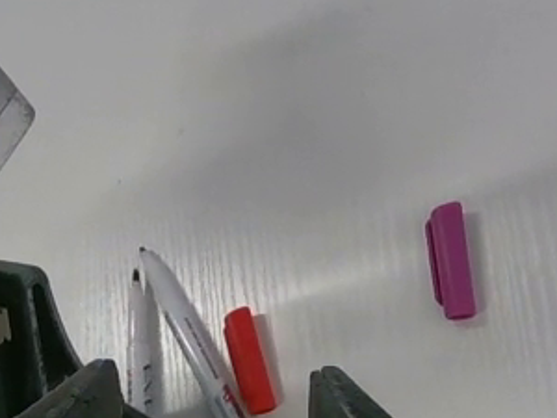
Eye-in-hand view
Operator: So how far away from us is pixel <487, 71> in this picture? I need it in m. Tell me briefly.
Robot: Looks like 0.291 meters.
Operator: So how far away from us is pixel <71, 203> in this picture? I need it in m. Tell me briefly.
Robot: Looks like 0.352 meters.
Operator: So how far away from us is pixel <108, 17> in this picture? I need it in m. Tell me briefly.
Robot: Looks like 0.382 meters.
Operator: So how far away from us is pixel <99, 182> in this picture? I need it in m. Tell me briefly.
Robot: Looks like 0.350 meters.
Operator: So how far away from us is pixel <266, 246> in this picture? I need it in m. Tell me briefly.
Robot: Looks like 0.303 meters.
